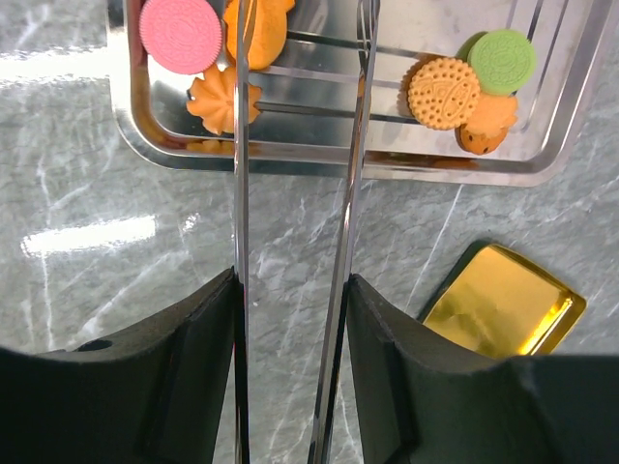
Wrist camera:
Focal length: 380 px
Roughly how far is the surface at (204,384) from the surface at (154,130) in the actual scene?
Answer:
About 7.2 inches apart.
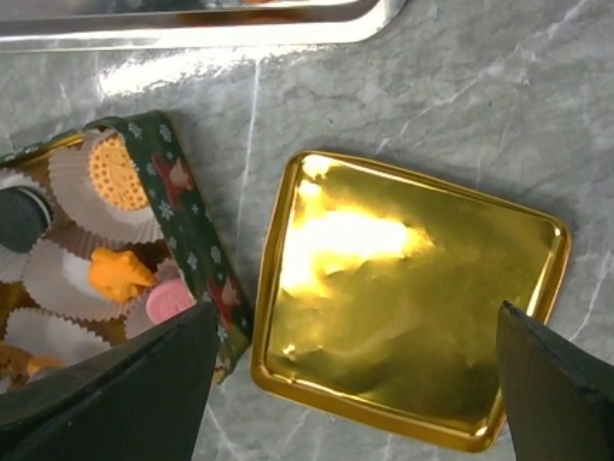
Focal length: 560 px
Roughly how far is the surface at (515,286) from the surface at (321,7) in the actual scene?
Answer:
About 7.8 inches apart.
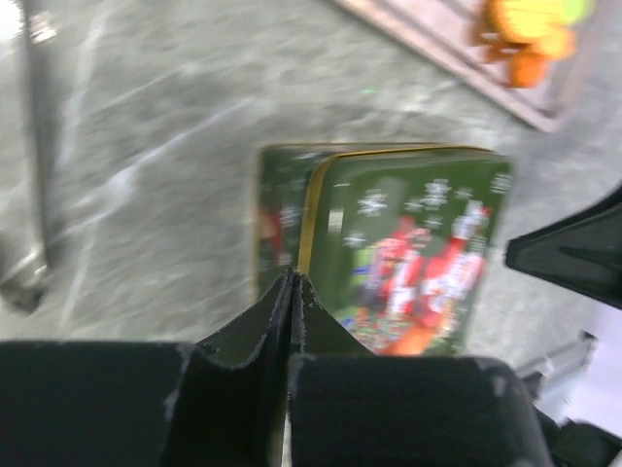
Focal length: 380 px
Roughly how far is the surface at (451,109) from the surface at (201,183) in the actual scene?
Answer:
About 8.0 inches apart.
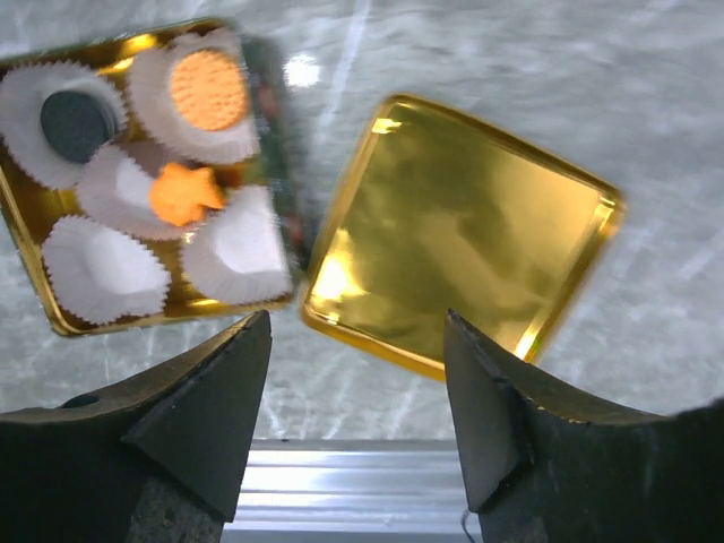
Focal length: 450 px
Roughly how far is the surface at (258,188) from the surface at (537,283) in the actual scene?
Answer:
About 8.0 inches apart.
